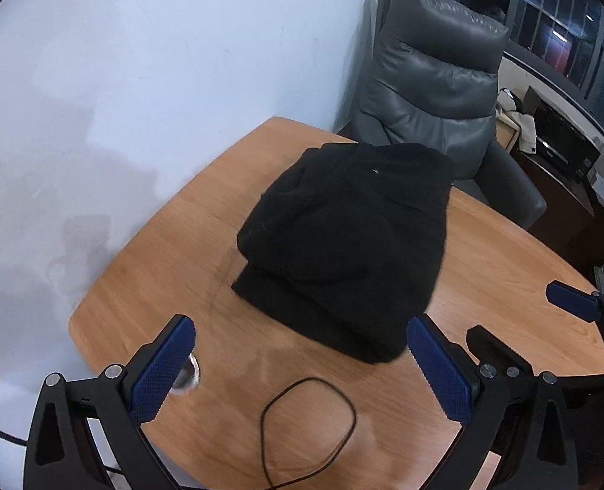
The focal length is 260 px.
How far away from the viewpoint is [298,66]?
57.7 centimetres

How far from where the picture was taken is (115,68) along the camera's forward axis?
217 millimetres

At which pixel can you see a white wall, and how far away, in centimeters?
[147,73], 27.0 centimeters

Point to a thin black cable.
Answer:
(310, 418)

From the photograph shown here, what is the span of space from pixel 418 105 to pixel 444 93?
0.120m

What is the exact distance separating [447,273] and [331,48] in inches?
29.37

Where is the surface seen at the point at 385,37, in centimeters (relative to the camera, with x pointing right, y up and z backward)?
(29.1, 72.5, -64.0)

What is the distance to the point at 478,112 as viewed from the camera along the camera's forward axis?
748 mm

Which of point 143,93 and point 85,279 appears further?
point 85,279

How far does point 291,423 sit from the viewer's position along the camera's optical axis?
0.858ft

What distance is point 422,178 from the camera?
361mm

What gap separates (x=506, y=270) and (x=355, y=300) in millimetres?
340

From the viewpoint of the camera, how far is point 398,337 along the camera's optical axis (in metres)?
0.258

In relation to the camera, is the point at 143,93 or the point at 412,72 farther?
the point at 412,72

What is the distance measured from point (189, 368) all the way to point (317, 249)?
23.9 centimetres

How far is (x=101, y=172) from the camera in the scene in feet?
0.964

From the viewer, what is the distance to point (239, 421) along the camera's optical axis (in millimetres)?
261

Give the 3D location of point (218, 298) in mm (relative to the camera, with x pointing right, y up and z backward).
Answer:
(-121, -78, -354)

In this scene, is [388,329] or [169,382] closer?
[169,382]
